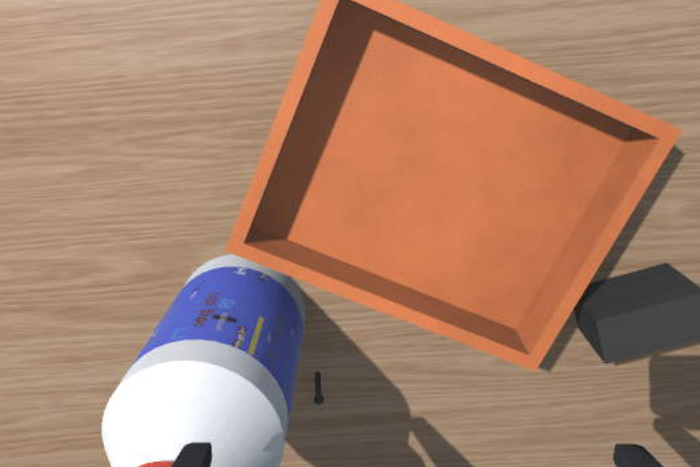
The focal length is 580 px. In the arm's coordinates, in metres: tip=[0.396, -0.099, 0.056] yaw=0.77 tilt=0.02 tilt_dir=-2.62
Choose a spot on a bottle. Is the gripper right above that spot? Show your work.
Bottle: at (208, 393)
Going straight down, the gripper lands at: (387, 270)
Offset right in the image ≈ -0.060 m
Offset up in the image ≈ 0.000 m
Image right, in the arm's axes = (cos(yaw), sin(yaw)) = (cos(0.77), sin(0.77)) = (0.718, 0.696)
Image up, in the arm's axes = (-sin(yaw), cos(yaw)) = (-0.696, 0.718)
Move = offset right · image right + offset up · image up = -0.060 · (0.718, 0.696) + 0.000 · (-0.696, 0.718) = (-0.043, -0.042) m
Goal = tip + move = (0.396, -0.099) + (-0.043, -0.042) = (0.353, -0.141) m
Distance to move = √((-0.043)² + (-0.042)²) = 0.060 m
Lined up (within 0.02 m)? 0.060 ≥ 0.02, so no
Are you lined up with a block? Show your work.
Block: at (642, 313)
Going straight down, the gripper lands at: (387, 270)
Offset right in the image ≈ 0.105 m
Offset up in the image ≈ -0.006 m
Image right, in the arm's axes = (cos(yaw), sin(yaw)) = (cos(0.77), sin(0.77)) = (0.718, 0.696)
Image up, in the arm's axes = (-sin(yaw), cos(yaw)) = (-0.696, 0.718)
Move = offset right · image right + offset up · image up = 0.105 · (0.718, 0.696) + (-0.006) · (-0.696, 0.718) = (0.080, 0.069) m
Goal = tip + move = (0.396, -0.099) + (0.080, 0.069) = (0.476, -0.030) m
Distance to move = √(0.080² + 0.069²) = 0.106 m
Lined up (within 0.02 m)? 0.106 ≥ 0.02, so no
